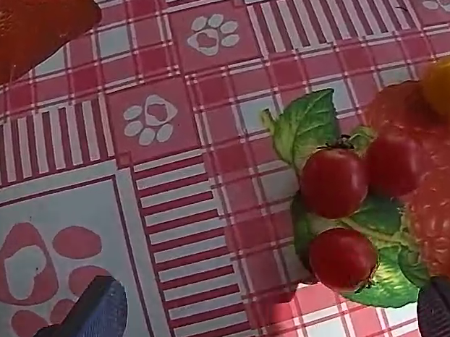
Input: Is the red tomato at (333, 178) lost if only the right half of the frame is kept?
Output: No.
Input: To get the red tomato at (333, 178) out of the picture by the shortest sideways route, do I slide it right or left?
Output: Right.
